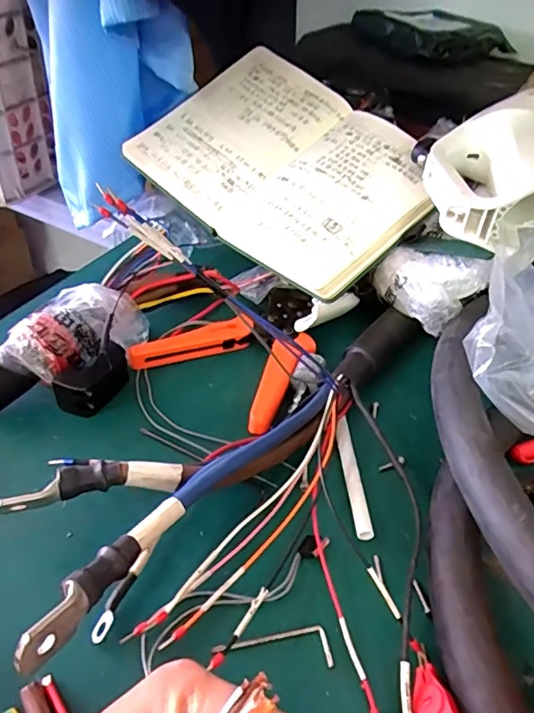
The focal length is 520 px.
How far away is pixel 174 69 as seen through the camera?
516 mm

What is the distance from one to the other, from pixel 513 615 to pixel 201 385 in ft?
0.855

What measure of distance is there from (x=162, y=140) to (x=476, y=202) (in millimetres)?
322

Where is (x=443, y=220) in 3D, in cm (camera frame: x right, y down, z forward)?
(14.0, -10.8, 41.2)

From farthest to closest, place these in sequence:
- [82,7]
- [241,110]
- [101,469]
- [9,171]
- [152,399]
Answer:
[9,171] → [241,110] → [82,7] → [152,399] → [101,469]

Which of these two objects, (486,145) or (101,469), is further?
(486,145)

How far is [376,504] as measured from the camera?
35.6cm

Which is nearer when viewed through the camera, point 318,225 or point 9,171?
point 318,225

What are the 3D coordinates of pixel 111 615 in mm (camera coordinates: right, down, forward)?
(-84, 139, 281)

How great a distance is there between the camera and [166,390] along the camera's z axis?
1.356 ft

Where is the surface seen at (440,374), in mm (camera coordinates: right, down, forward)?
(125, 13, 375)

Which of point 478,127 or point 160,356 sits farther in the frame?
point 478,127

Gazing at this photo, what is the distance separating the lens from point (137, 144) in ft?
1.762

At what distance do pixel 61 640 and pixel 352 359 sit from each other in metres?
0.278

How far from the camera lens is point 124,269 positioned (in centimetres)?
43.8

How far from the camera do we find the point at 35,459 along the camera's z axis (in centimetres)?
35.7

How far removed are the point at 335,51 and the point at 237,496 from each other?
61.6 centimetres

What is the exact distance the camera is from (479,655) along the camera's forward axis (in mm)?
261

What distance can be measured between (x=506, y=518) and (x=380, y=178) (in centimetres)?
33.4

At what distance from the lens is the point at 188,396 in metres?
0.412

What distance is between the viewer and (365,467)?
0.375m

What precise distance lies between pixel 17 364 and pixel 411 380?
0.314m

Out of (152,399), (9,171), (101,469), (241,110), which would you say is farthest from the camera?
(9,171)
